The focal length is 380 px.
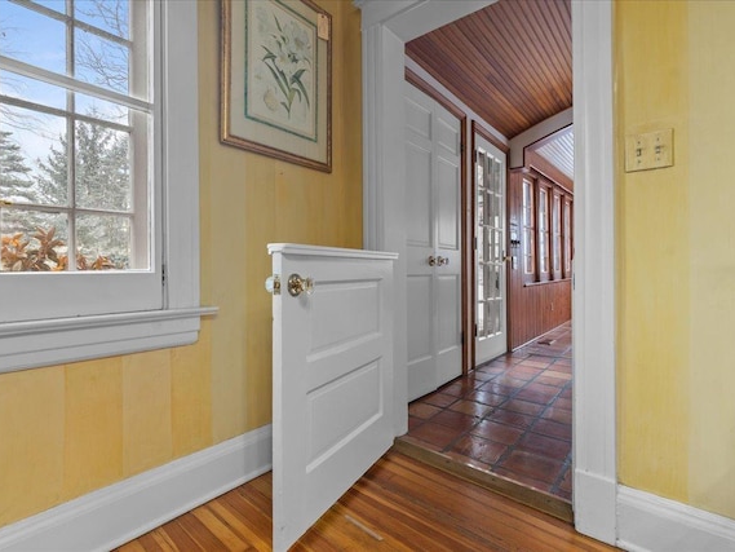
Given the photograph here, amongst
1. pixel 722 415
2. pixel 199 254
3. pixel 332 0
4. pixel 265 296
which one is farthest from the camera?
pixel 332 0

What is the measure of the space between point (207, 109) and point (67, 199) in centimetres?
59

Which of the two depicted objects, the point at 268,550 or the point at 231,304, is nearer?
the point at 268,550

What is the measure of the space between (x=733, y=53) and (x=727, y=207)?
423mm

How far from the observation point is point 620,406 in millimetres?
1229

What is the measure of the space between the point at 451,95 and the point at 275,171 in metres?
1.87

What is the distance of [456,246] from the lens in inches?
116

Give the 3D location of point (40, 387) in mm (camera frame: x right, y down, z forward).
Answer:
(-931, 316, 1043)

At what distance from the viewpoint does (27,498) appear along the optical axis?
1014mm

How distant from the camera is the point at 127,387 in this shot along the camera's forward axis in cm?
121

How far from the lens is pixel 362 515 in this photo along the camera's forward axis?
4.39 ft

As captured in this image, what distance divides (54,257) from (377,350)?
3.93 feet

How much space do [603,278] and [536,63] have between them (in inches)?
85.0

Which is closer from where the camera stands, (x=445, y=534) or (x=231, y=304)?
(x=445, y=534)

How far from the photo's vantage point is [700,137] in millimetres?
1104

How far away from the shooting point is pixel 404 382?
195 centimetres

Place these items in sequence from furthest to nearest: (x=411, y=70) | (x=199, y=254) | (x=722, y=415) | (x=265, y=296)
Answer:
(x=411, y=70), (x=265, y=296), (x=199, y=254), (x=722, y=415)

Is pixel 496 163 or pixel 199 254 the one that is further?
pixel 496 163

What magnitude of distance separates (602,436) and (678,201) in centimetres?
76

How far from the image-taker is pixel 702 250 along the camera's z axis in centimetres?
111

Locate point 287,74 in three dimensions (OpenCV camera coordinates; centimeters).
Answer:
(-36, -90, 167)

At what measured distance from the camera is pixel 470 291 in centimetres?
310

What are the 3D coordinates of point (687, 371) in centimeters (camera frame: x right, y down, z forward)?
(94, 28, 113)
